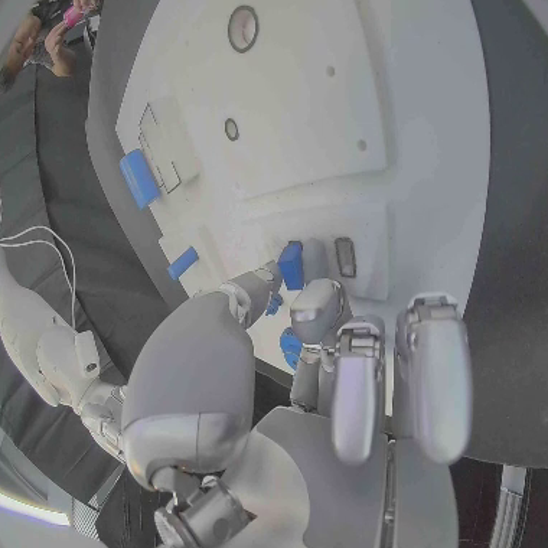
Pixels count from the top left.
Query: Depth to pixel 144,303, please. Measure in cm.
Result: Close to 101.7 centimeters.
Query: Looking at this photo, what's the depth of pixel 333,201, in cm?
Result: Looks like 11.0 centimeters.
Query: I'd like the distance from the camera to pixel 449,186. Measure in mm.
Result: Depth: 66 millimeters.
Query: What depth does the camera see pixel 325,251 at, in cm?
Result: Approximately 12.4 centimeters.
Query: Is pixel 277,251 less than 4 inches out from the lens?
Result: no
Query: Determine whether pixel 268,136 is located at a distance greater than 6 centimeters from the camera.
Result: yes
